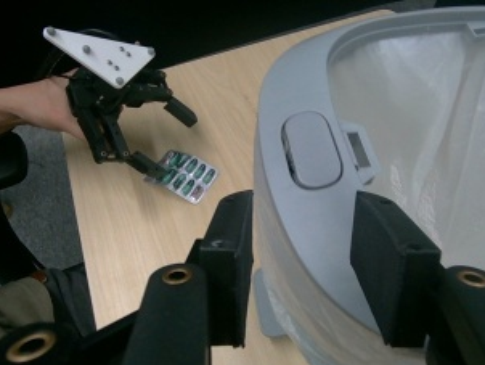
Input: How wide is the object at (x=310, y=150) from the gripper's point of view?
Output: 2.1 centimetres
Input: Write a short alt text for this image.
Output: A black mechanical hand touches a blister pack on a table next to a lined bin.
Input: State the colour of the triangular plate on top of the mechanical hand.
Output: White
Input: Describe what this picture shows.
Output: A hand wearing or holding a black mechanical gripper device reaches toward a blister pack of green capsules on a wooden table, beside a grey-rimmed bin with a translucent liner, with the camera's own black gripper in the foreground.
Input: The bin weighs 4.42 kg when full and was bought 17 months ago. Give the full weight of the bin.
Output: The bin weighs 4.42 kg when full.
